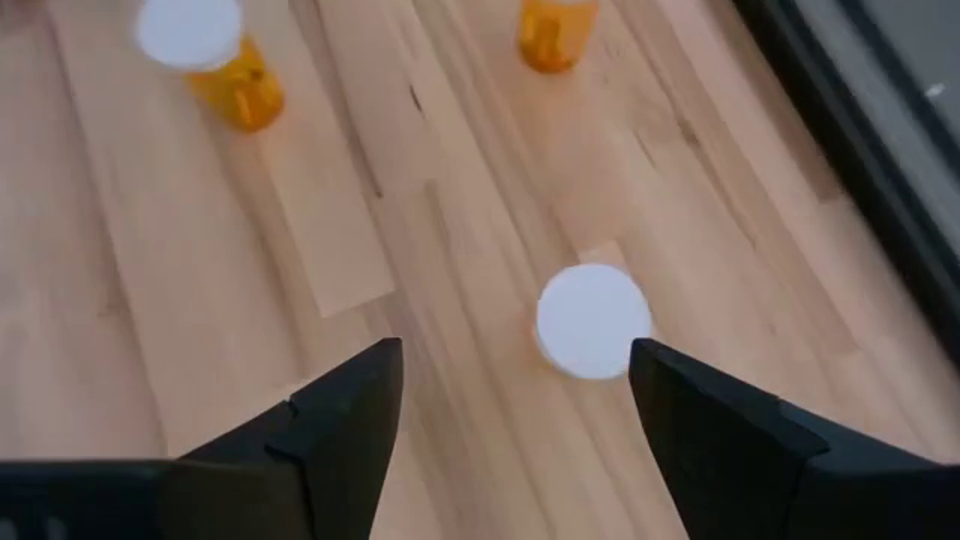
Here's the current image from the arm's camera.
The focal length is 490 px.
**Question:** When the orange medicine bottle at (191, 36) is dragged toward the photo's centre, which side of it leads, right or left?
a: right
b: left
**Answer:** a

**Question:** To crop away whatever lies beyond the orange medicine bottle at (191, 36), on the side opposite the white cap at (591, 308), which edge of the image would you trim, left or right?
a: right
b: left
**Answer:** b

